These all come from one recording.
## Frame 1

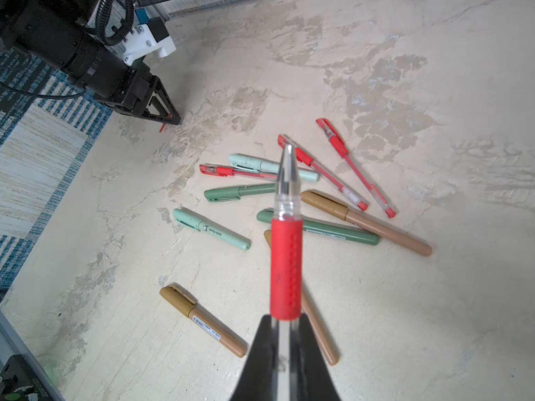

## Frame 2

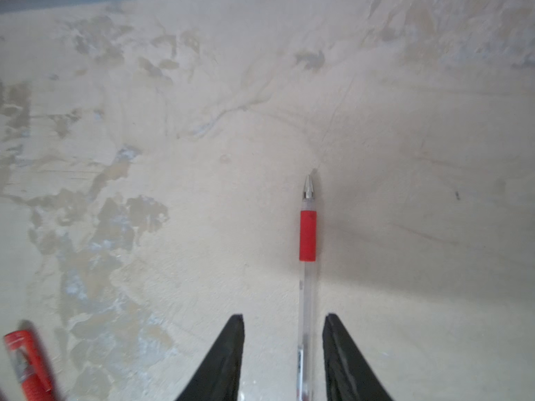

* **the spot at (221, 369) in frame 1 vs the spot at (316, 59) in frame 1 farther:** spot at (316, 59) in frame 1
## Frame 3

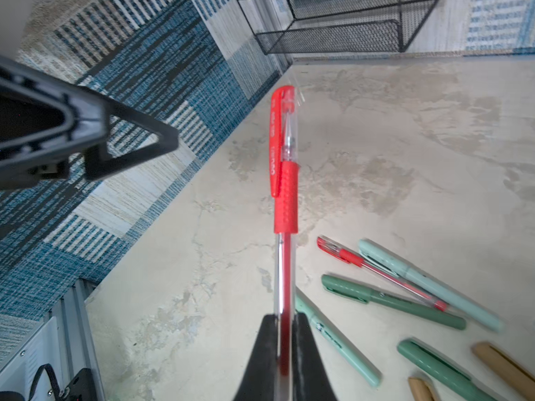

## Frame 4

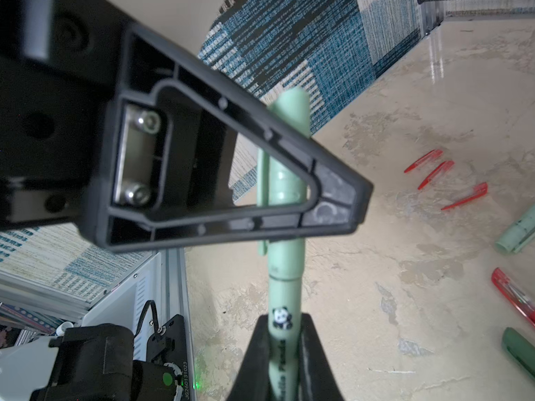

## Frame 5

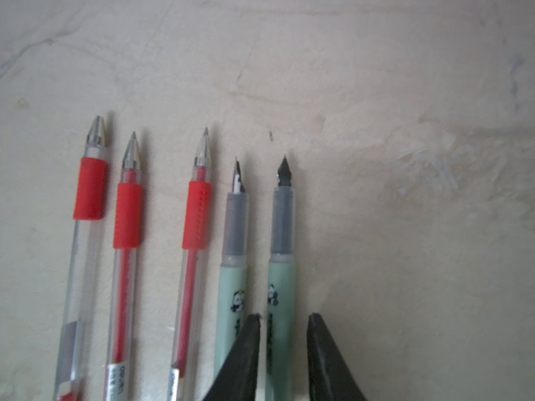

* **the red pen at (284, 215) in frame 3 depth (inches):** 4
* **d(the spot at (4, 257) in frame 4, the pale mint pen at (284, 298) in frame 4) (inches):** 25
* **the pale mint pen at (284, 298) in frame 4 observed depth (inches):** 3
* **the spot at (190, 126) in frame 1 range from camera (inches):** 17
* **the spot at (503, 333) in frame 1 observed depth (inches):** 7
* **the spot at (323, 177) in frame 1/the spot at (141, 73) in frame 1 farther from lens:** spot at (141, 73) in frame 1
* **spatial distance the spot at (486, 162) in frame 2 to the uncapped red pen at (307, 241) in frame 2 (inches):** 5
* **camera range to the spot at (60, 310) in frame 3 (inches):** 20
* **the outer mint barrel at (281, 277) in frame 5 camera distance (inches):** 4
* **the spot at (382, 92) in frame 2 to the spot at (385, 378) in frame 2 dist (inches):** 7
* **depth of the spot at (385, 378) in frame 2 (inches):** 5
